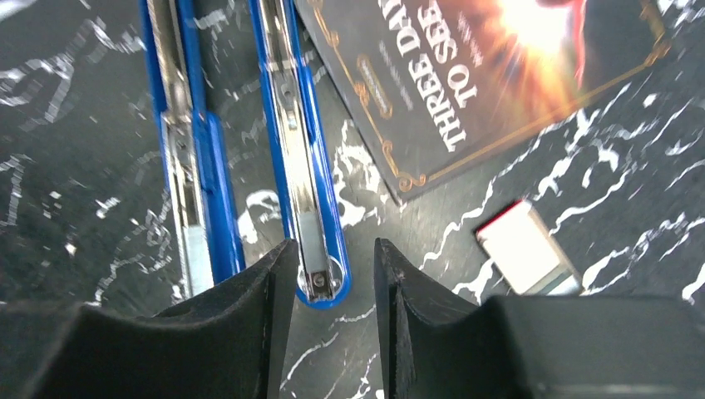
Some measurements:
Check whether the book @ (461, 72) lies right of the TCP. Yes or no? Yes
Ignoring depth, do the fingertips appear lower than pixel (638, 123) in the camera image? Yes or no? Yes
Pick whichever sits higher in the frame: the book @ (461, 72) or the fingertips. The book @ (461, 72)
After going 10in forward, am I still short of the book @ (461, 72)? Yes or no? No
